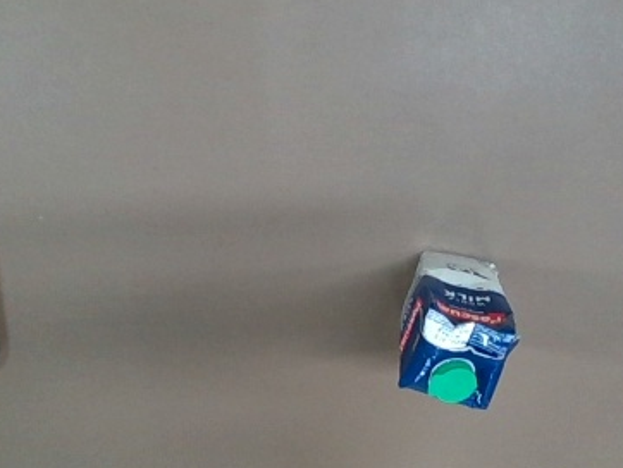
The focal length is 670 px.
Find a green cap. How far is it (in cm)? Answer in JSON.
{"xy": [451, 382], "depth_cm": 48.8}
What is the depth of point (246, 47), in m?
0.61
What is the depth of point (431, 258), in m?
0.62
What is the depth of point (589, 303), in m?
0.65
